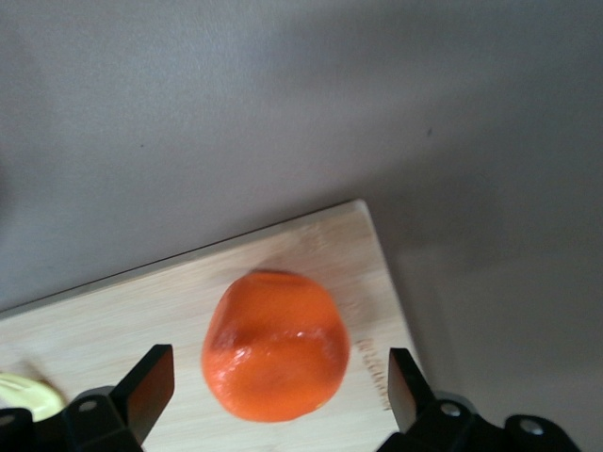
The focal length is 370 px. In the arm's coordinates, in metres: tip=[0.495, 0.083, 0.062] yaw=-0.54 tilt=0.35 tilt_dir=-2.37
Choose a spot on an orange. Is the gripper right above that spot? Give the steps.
Orange: pixel (276, 346)
Spot straight below the gripper: (281, 368)
Error right in the picture ≈ -0.002 m
Error up in the picture ≈ 0.011 m
Picture right, in the arm's axes = (cos(yaw), sin(yaw)) = (cos(-0.54), sin(-0.54)) = (0.858, -0.514)
Picture up, in the arm's axes = (-sin(yaw), cos(yaw)) = (0.514, 0.858)
Move = error right × picture right + error up × picture up = -0.002 × (0.858, -0.514) + 0.011 × (0.514, 0.858) = (0.004, 0.010) m
Goal = tip + move = (0.495, 0.083) + (0.004, 0.010) = (0.499, 0.093) m
Distance to move = √(0.004² + 0.010²) = 0.011 m
Lined up (within 0.02 m)? 0.011 < 0.02, so yes
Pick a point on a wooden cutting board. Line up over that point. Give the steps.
Wooden cutting board: pixel (141, 315)
Spot straight below the gripper: (281, 368)
Error right in the picture ≈ -0.099 m
Error up in the picture ≈ -0.018 m, ignoring height (the point only appears above the landing spot because of the viewpoint)
Picture right, in the arm's axes = (cos(yaw), sin(yaw)) = (cos(-0.54), sin(-0.54)) = (0.858, -0.514)
Picture up, in the arm's axes = (-sin(yaw), cos(yaw)) = (0.514, 0.858)
Move = error right × picture right + error up × picture up = -0.099 × (0.858, -0.514) + (-0.018) × (0.514, 0.858) = (-0.094, 0.035) m
Goal = tip + move = (0.495, 0.083) + (-0.094, 0.035) = (0.401, 0.118) m
Distance to move = √((-0.094)² + 0.035²) = 0.100 m
Already lined up (within 0.02 m)? 0.100 ≥ 0.02, so no
